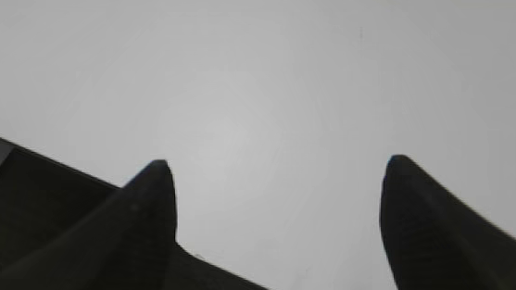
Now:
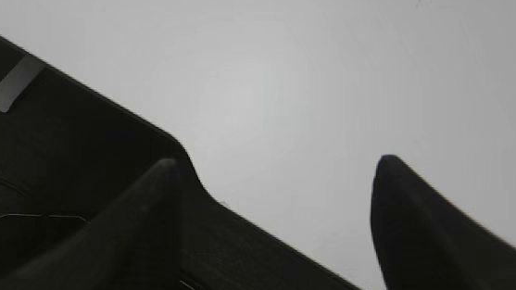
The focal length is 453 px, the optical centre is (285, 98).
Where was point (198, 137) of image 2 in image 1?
hidden
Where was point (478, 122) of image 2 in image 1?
[428, 144]
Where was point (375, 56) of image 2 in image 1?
[327, 95]
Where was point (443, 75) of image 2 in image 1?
[391, 104]
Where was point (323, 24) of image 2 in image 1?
[275, 71]
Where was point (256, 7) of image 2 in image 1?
[210, 64]
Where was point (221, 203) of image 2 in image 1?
[198, 257]
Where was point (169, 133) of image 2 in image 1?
hidden
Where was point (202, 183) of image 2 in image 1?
[177, 242]
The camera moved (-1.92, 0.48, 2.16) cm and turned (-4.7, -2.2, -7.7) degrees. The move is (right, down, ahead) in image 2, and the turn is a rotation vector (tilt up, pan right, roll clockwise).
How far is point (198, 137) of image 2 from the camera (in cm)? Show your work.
Match in image 1: hidden, so can't triangulate
Depth ≈ 33.2 cm
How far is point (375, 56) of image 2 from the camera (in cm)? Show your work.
Match in image 1: (327, 95)
Lens distortion: small
Without the rotation = (327, 95) rotated by (4.7, 2.2, 7.7) degrees = (347, 65)
Disparity in x = 347 - 375 = -28 px
Pixels from centre = 347 - 285 = 62 px
Depth = (focal length × move right - pixels from centre × move ahead) / disparity = (453 × (-1.92) - 62 × 2.16) / (-28) = (-869.76 - 133.92) / (-28) = -1003.68 / (-28) = 35.8 cm
